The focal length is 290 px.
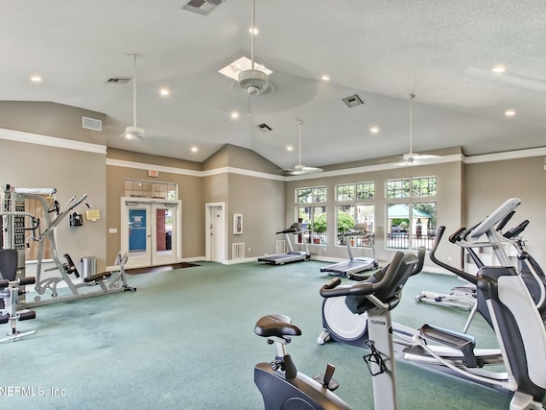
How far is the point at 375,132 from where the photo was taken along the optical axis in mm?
7680

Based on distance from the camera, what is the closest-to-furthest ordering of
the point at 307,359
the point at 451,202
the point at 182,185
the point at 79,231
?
the point at 307,359 → the point at 79,231 → the point at 451,202 → the point at 182,185

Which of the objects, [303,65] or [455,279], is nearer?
[303,65]

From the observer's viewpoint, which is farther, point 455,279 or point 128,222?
point 128,222

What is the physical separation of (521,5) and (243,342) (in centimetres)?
431

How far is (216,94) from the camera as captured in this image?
6605 millimetres

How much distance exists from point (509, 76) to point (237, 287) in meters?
5.64

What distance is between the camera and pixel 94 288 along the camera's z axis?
607 centimetres

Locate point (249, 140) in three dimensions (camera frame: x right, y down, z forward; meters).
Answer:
(-0.75, -2.07, 9.46)

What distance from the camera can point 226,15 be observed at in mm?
4064

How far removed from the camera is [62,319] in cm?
424

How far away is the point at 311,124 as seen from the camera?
7738 millimetres

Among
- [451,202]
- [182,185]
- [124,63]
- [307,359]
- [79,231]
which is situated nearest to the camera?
[307,359]

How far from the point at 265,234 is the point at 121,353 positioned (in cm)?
751

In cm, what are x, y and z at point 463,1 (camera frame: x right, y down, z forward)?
(175, -187, 274)

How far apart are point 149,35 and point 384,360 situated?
464 cm

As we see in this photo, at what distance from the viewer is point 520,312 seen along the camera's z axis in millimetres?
2244

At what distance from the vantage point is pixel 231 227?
30.8ft

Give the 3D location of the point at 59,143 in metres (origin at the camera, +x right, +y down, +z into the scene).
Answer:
(-4.57, -1.31, 6.19)

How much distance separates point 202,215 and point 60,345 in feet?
22.6

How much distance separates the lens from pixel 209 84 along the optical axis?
6.22 meters

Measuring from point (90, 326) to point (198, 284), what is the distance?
8.58ft
